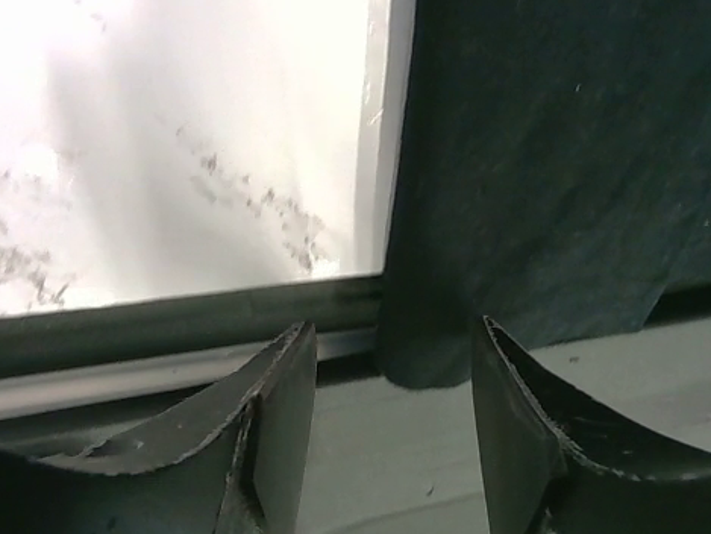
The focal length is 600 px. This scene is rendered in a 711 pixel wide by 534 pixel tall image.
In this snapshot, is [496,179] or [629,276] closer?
[496,179]

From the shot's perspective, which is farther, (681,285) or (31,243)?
(681,285)

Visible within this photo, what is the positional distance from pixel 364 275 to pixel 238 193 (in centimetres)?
4.0

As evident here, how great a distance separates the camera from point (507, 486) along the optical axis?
98 millimetres

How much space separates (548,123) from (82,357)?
119 mm

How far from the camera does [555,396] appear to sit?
93 millimetres

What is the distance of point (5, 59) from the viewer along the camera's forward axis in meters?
0.100

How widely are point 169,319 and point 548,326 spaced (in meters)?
0.111

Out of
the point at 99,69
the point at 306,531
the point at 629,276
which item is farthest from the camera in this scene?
the point at 306,531

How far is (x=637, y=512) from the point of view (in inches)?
1.79

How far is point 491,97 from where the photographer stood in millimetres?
127

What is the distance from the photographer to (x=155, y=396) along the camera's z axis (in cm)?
15.2

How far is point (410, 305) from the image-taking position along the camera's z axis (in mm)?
159

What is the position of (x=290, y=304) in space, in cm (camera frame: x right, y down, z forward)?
(-1.6, 0.9, 14.7)

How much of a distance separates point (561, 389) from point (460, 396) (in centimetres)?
9.3

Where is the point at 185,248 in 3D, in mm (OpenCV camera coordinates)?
(-36, -4, 130)

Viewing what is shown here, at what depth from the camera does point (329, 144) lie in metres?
0.125

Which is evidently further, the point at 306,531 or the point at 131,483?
the point at 306,531

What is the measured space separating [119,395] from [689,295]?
0.182 metres

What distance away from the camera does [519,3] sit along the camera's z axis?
0.116 metres

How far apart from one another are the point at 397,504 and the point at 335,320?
92mm

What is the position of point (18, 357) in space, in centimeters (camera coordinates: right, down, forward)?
(-7.3, 2.0, 13.3)

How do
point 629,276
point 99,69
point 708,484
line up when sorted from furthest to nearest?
point 629,276, point 99,69, point 708,484
